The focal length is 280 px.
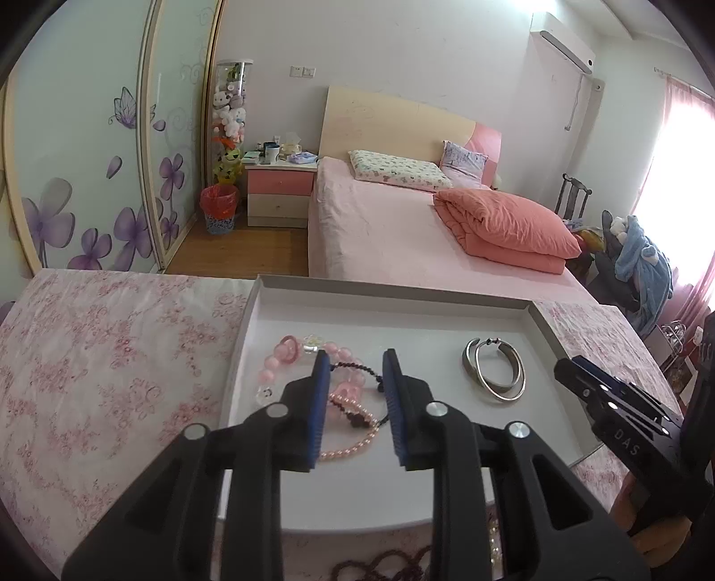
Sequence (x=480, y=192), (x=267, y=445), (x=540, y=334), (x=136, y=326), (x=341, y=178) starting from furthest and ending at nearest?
(x=341, y=178) > (x=480, y=192) > (x=540, y=334) > (x=136, y=326) > (x=267, y=445)

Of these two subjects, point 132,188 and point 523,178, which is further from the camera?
point 523,178

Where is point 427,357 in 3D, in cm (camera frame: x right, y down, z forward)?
(6.7, 6.3, 25.0)

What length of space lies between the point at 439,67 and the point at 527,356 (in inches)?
88.09

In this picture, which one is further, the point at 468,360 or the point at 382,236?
the point at 382,236

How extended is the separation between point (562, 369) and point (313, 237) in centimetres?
131.5

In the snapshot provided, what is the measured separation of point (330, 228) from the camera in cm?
110.2

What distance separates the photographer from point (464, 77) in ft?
5.151

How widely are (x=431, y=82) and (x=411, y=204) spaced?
118.7 centimetres

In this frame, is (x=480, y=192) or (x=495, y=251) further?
(x=480, y=192)

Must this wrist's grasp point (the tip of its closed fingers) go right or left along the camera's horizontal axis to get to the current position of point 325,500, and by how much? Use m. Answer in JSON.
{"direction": "left", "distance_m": 0.020}

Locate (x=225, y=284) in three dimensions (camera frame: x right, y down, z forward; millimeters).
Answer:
(-144, -8, 278)

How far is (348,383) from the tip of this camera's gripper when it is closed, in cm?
7.9

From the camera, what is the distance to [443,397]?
21.8 centimetres

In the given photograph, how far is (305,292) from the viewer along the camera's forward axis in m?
0.259

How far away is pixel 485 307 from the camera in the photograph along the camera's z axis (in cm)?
29.9

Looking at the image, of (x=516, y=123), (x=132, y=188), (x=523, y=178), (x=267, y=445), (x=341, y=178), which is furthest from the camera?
(x=523, y=178)

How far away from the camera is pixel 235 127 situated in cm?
146.6

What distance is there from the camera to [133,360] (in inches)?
6.98

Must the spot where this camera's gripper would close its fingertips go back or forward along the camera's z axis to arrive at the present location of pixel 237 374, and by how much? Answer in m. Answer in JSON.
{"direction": "forward", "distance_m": 0.046}

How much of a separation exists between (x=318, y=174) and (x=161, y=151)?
0.987 m

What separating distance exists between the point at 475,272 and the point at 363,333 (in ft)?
2.994

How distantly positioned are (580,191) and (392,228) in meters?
2.255

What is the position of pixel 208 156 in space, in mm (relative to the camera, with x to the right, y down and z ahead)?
(-1109, -1013, 1655)

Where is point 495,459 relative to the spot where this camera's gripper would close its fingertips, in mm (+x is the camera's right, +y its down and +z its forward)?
(39, 12, -72)

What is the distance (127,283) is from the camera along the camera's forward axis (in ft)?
0.792

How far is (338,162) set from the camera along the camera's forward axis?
178.5cm
